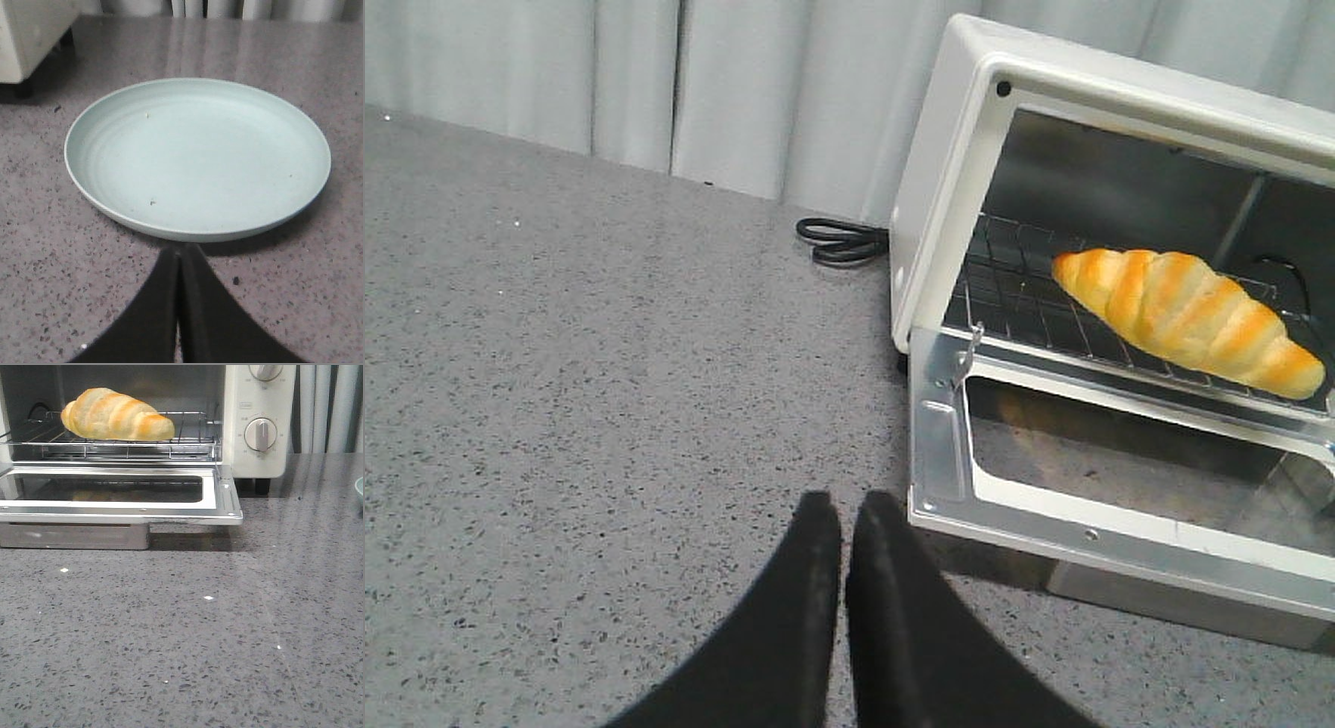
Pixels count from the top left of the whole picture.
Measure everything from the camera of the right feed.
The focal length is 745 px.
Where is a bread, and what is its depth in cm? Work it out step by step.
Position in the image: (1191, 316)
Edge pixels: (1169, 363), (1210, 268)
Span in the image = √((1210 − 1169)² + (363 − 268)²) = 103 px
True span ≈ 5.8 cm
Depth = focal length × true span ÷ span in the image = 745 × 5.8 ÷ 103 = 42.0 cm
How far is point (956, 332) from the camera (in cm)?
46.3
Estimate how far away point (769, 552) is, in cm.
32.9
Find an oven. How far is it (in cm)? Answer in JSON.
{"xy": [949, 198], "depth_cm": 41.2}
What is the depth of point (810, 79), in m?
0.656
